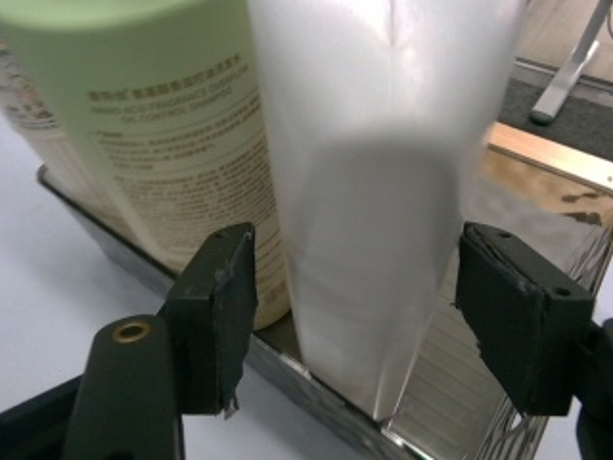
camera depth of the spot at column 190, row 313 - 72 mm
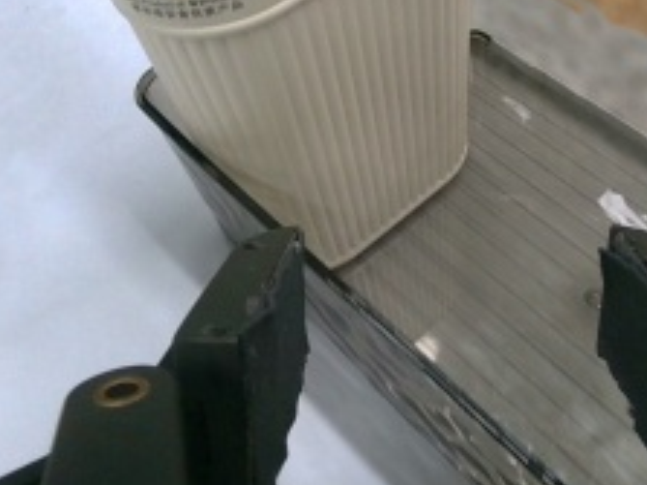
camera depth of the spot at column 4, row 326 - 254 mm
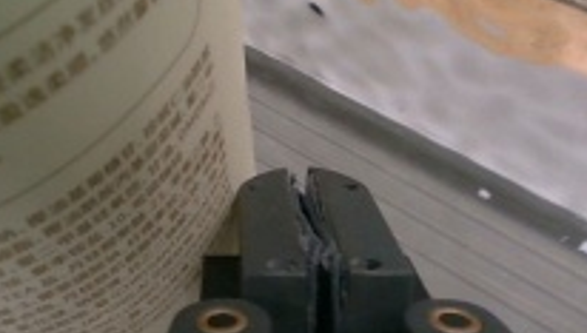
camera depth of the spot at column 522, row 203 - 203 mm
